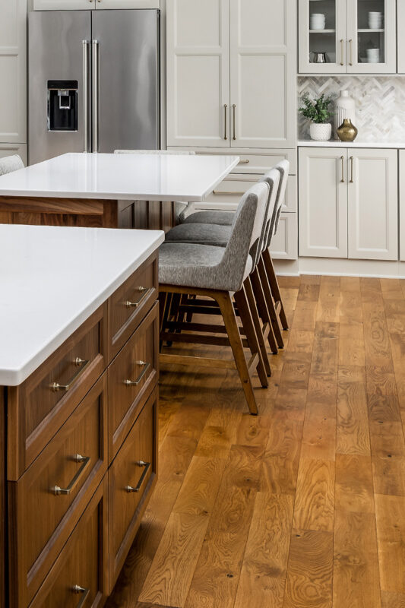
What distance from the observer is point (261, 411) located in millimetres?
3113

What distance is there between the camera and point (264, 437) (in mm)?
2863

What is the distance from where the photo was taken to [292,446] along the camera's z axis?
2.79 m

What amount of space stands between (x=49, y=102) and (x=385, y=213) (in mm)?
2502

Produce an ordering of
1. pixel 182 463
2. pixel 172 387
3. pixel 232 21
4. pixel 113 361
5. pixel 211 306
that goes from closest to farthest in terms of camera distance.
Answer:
1. pixel 113 361
2. pixel 182 463
3. pixel 172 387
4. pixel 211 306
5. pixel 232 21

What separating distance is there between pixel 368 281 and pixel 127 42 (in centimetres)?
236

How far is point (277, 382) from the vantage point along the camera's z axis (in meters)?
3.44

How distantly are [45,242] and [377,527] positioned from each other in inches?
49.2

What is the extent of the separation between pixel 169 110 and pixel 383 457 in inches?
135

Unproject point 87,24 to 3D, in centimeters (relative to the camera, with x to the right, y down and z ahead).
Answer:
(-79, -193, 528)

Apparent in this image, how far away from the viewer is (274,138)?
17.5 feet

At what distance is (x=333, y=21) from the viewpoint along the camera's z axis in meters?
5.30

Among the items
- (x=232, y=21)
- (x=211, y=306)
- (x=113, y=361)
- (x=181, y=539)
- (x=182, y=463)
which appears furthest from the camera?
(x=232, y=21)

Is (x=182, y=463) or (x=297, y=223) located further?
(x=297, y=223)

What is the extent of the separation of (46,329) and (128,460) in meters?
0.72

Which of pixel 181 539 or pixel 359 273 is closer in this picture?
pixel 181 539

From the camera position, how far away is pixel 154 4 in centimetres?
529

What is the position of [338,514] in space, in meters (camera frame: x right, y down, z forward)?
(0.41, 0.63, 2.30)

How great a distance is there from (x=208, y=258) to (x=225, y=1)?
2.75 metres

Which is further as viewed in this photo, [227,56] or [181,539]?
[227,56]

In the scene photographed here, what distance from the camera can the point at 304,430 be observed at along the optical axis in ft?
9.59

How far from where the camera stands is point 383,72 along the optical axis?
17.3 ft

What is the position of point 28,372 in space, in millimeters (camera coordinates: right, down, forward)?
(-250, 98, 1095)
